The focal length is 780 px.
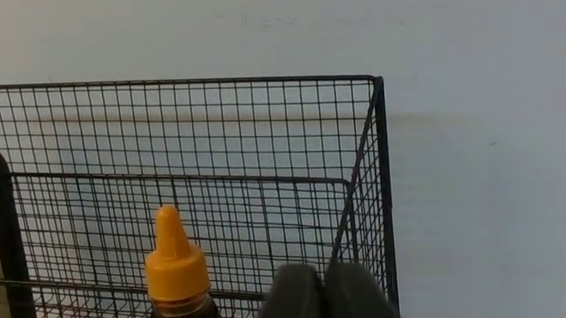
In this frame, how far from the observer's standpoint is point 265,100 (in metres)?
0.64

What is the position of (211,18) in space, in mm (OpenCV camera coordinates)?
(-58, -114, 624)

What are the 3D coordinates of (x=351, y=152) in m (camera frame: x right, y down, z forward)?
(0.055, -0.006, 0.630)

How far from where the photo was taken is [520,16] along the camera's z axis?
54.9 cm

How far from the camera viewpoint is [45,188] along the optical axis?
73.8 centimetres

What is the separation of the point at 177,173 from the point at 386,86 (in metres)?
0.21

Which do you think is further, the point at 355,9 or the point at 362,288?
the point at 355,9

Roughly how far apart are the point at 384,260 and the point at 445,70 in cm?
16.0

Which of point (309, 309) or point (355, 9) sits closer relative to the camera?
point (309, 309)

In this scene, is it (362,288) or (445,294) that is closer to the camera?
(362,288)

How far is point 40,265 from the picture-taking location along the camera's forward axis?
0.78m

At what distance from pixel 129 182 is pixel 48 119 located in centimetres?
9.3

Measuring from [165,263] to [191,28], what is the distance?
0.942 feet

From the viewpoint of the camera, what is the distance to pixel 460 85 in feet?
1.92

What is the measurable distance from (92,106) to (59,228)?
0.444 feet

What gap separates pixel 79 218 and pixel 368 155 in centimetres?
30.1

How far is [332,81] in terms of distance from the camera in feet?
1.97

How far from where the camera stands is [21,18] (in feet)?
2.23

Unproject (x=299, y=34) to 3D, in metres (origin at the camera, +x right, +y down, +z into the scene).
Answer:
(0.013, -0.098, 0.607)

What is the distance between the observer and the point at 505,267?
0.64m

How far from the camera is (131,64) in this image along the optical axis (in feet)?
2.19
